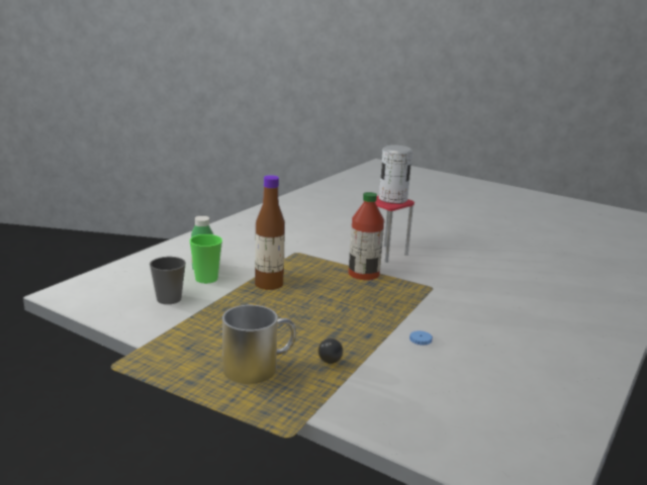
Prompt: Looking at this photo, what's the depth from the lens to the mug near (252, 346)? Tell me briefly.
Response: Somewhere near 1.04 metres.

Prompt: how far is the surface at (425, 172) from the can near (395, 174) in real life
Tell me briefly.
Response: The distance is about 0.82 metres.

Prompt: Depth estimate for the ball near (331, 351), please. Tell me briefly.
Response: 1.11 metres.

